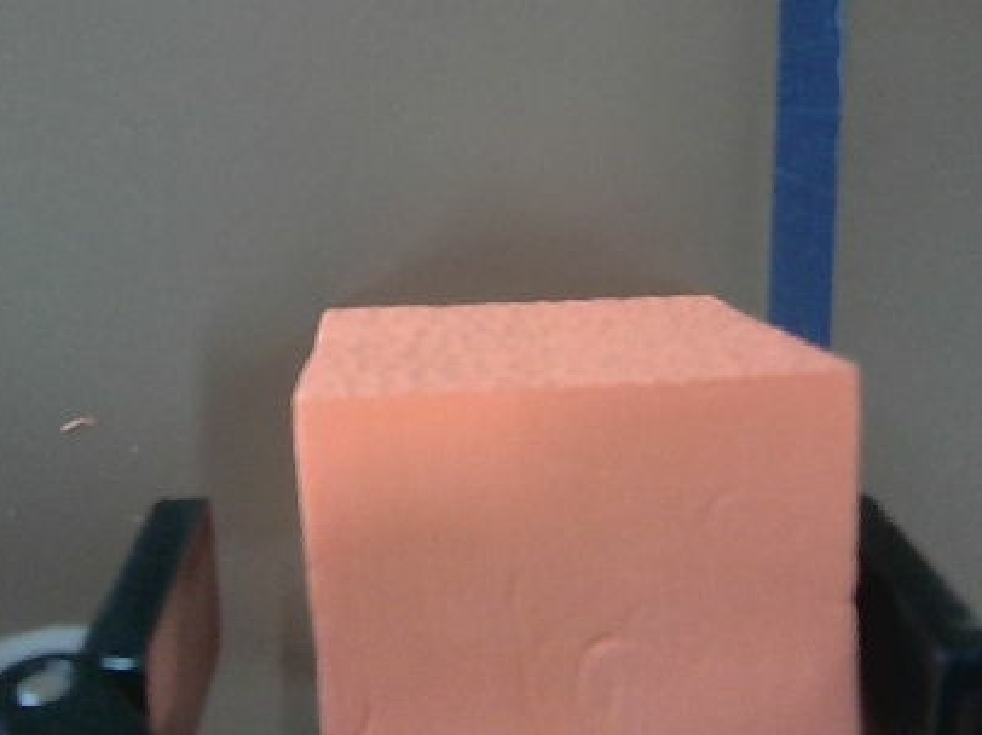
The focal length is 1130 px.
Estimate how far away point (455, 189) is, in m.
0.171
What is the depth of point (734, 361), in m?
0.121
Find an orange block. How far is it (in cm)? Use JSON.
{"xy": [579, 511], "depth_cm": 11.3}
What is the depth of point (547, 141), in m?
0.170
